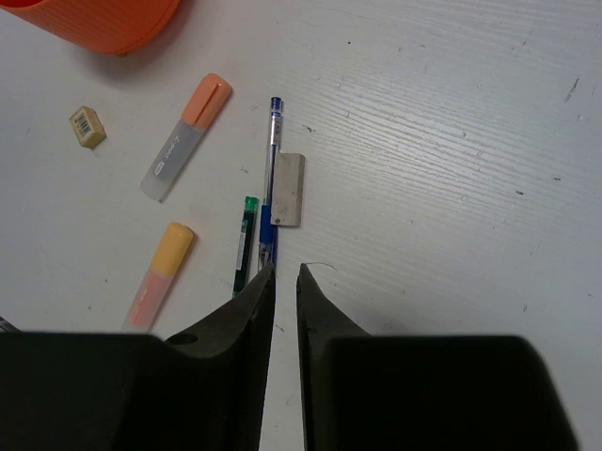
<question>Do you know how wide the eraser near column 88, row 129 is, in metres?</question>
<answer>0.026</answer>
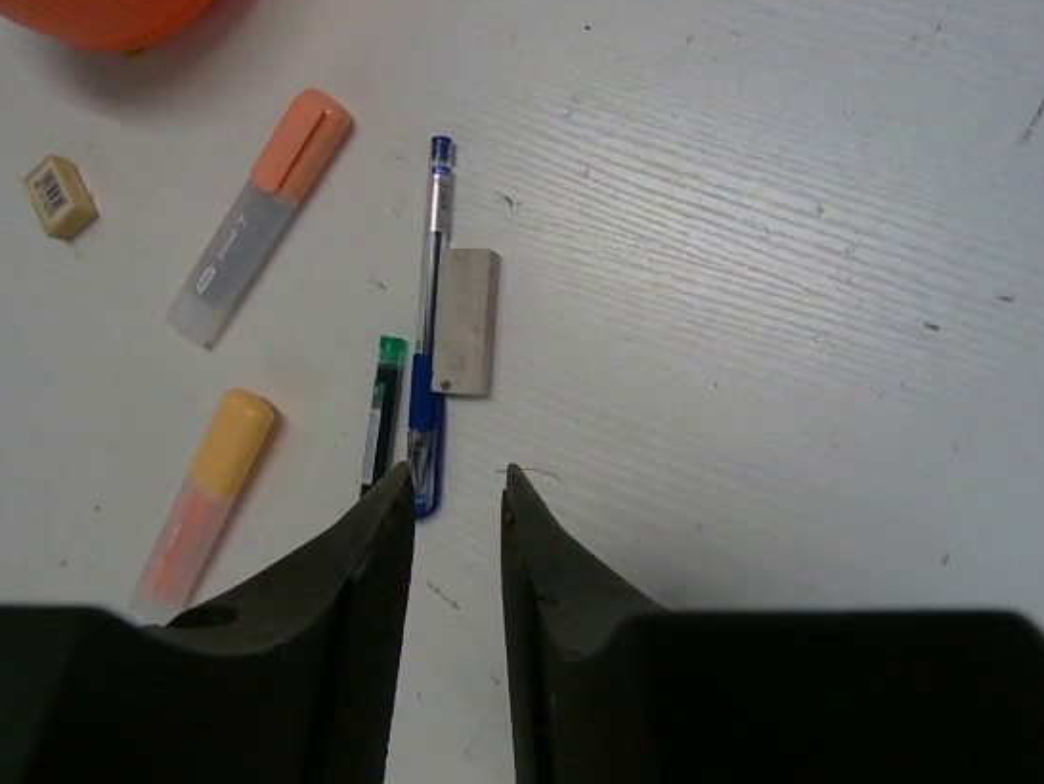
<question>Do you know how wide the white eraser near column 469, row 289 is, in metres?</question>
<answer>0.023</answer>
